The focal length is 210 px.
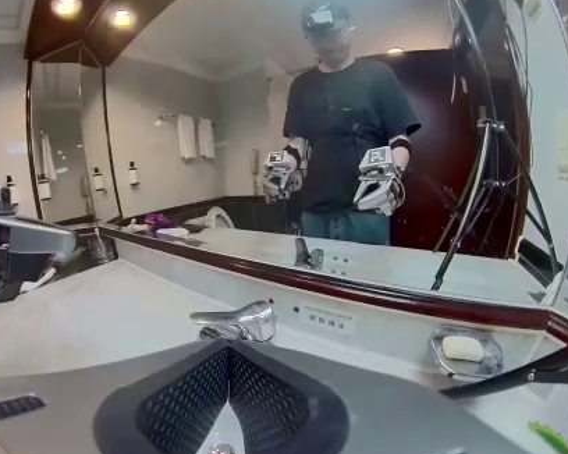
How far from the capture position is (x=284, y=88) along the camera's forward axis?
1.841m

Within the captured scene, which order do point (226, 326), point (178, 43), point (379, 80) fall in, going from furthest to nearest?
point (178, 43) > point (379, 80) > point (226, 326)

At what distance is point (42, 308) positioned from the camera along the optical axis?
323 millimetres

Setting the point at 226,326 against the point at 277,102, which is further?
the point at 277,102

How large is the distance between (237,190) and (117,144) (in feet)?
3.886

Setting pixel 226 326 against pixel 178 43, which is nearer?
pixel 226 326

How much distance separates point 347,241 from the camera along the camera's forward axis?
0.920 m

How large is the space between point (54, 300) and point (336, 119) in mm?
1172

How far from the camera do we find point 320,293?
1.121ft

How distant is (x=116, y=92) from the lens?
1021 mm

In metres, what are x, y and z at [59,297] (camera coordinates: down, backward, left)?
(0.223, -0.393, 0.673)

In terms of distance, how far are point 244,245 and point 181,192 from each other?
1.052 metres

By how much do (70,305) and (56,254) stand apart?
1.524 ft

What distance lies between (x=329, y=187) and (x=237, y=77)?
1669 mm

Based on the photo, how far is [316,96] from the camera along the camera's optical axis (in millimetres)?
796

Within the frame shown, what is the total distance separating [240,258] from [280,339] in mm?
174

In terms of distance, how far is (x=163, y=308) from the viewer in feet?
1.417

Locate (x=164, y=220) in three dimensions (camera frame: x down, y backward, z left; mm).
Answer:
(-52, -1432, 901)

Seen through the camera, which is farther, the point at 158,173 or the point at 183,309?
the point at 158,173

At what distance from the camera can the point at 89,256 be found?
2.343 feet

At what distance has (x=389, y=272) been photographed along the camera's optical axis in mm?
634

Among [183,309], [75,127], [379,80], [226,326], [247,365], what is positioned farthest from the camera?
[75,127]

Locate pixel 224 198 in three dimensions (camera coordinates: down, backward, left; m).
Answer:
(-0.296, -2.077, 0.596)
